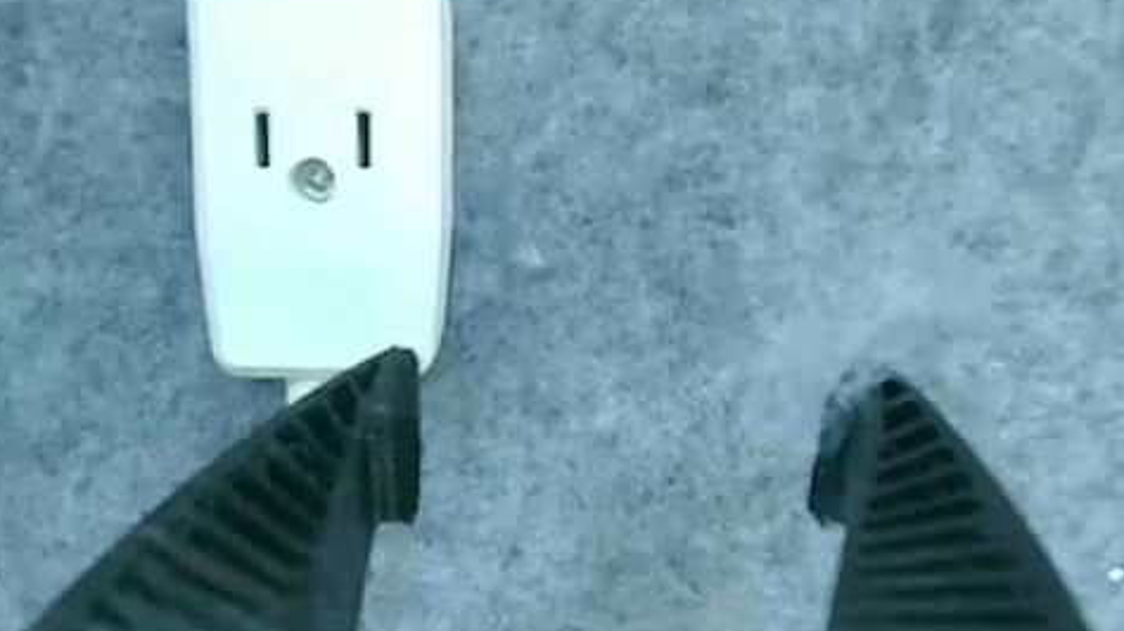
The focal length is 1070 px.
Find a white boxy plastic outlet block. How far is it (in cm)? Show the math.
Pixel: (323, 62)
Edge pixels: (195, 176), (451, 172)
Size in the image = √((451 − 195)² + (176 − 172)²) = 256 px
Physical size ≈ 3.0 cm
Depth = focal length × physical size / size in the image = 1070 × 3.0 / 256 = 12.5 cm
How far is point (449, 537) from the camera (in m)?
0.149
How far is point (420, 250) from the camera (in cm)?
12.6
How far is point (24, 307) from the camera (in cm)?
14.7
